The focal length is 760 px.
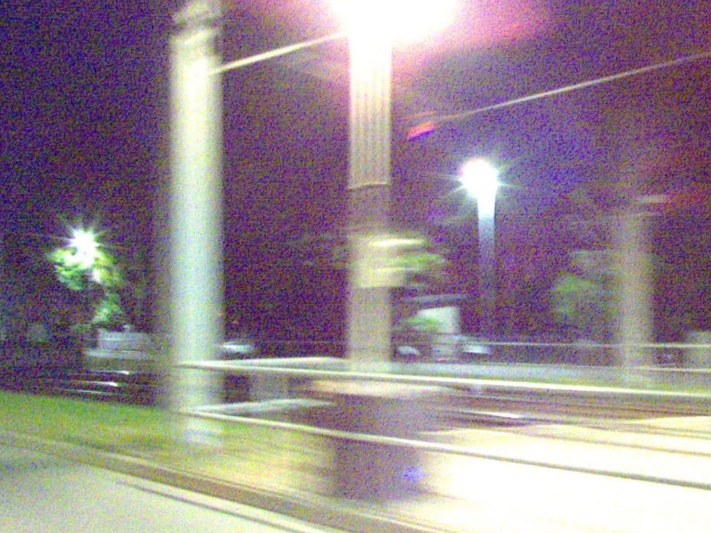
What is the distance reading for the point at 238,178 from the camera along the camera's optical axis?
39.8m

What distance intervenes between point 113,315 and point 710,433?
42.9 m

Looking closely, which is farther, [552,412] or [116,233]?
[116,233]

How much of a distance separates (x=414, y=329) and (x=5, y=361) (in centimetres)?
2061

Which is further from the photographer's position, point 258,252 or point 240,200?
point 240,200

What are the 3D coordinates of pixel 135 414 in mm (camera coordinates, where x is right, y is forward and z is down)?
(-3381, 12239, 2252)

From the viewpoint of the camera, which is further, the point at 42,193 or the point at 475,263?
the point at 475,263

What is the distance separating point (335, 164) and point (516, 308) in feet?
36.1

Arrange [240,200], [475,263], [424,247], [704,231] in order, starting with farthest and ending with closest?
[475,263], [240,200], [424,247], [704,231]

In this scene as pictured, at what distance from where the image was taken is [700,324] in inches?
793

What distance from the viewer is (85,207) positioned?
156 ft

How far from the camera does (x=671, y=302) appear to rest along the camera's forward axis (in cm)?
2098

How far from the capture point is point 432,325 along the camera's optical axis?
27767 millimetres

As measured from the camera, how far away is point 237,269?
35.6 m

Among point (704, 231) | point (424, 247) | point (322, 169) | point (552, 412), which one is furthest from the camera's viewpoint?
point (322, 169)

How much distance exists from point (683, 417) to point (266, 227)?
28663mm

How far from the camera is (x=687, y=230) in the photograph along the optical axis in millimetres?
21411

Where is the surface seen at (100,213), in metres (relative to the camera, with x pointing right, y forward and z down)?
(-14.94, 47.60, -3.00)

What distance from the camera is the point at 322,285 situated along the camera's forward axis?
31.8 meters

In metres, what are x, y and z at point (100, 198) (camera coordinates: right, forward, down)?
(-14.68, 46.88, -3.81)

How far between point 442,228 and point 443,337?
4055 millimetres

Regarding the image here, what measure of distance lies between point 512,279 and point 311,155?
1707 centimetres

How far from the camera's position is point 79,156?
153 ft
